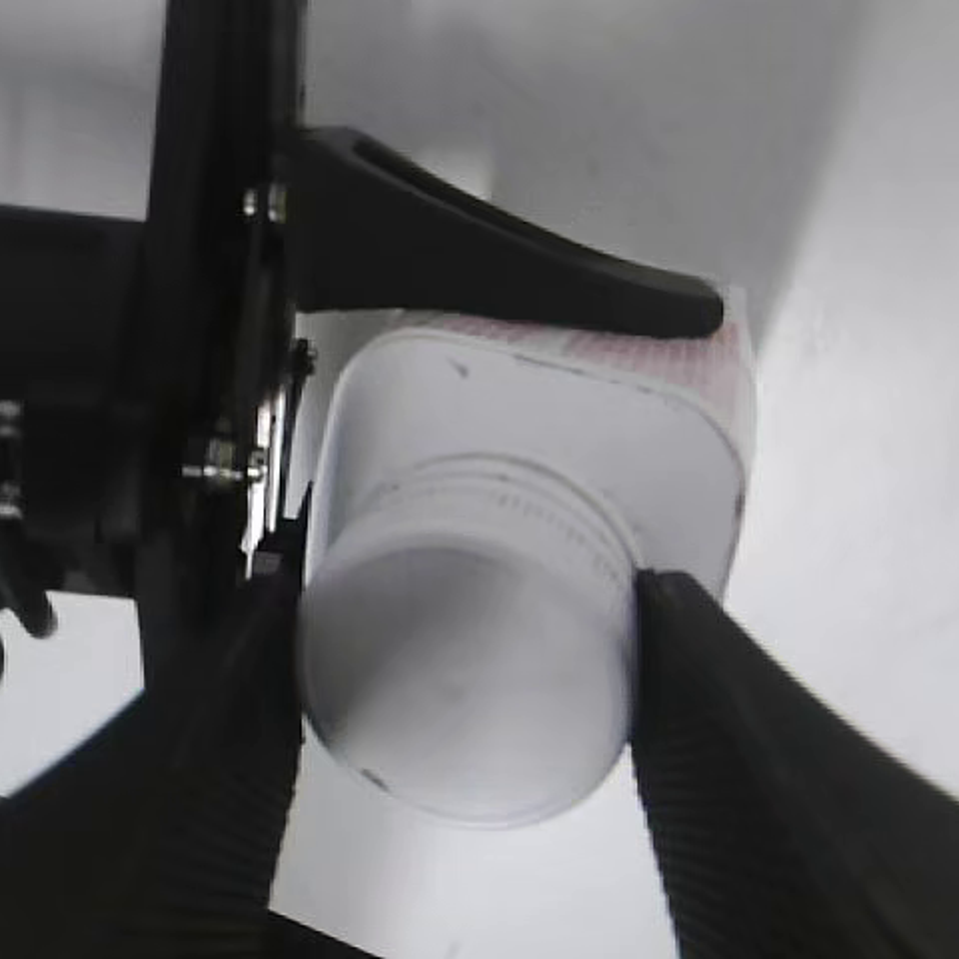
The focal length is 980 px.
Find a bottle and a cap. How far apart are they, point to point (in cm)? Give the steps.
Bottle: at (676, 428), depth ≈ 12.9 cm
Cap: at (466, 682), depth ≈ 10.9 cm
Offset across the image ≈ 3.9 cm
Depth offset = 12.9 − 10.9 = 2.0 cm
Straight-line distance = √(offset across the image² + depth offset²) = √(3.9² + 2.0²) = 4.4 cm
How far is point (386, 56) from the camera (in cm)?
20.7
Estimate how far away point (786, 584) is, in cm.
22.8
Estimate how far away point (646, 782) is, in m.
0.113
